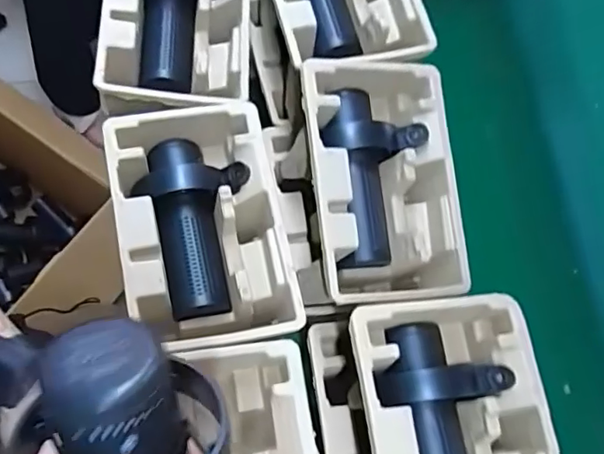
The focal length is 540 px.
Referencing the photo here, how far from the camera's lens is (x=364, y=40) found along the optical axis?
2.017 feet

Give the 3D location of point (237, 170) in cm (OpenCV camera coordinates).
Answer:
(-6.1, -4.9, 50.4)

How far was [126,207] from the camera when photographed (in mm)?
461

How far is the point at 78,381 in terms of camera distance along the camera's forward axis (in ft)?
0.632

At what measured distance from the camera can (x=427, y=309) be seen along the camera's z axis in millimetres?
467

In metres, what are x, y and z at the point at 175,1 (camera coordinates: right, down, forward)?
(-0.137, -0.232, 0.601)

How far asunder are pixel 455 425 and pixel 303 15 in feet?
1.362

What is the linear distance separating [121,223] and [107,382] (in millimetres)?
282

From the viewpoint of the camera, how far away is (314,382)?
20.75 inches

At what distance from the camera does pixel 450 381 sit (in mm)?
446

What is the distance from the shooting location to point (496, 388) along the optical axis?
0.455m

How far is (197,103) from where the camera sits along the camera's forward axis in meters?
0.522

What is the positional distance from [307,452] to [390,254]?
0.738 feet

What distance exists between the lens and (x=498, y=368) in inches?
18.12

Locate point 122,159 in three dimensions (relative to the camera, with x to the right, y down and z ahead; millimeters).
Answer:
(-163, -59, 484)

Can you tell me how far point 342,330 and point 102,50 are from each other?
0.354m
